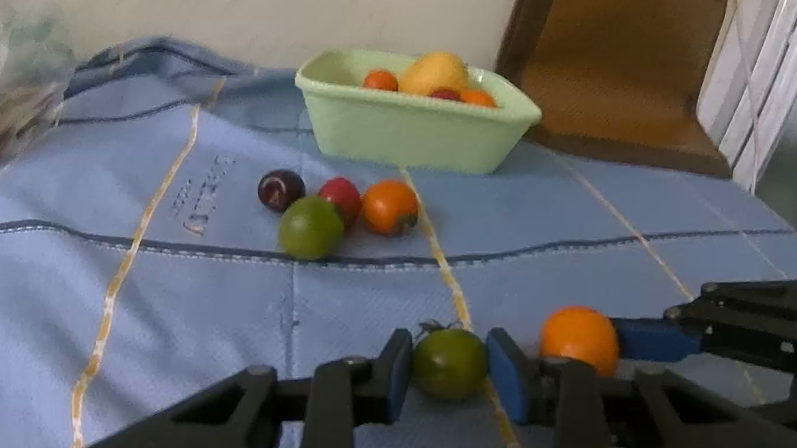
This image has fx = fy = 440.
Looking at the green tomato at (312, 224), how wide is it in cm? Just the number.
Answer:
3.1
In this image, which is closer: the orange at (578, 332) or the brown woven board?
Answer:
orange
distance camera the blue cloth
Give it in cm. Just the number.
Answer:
16.2
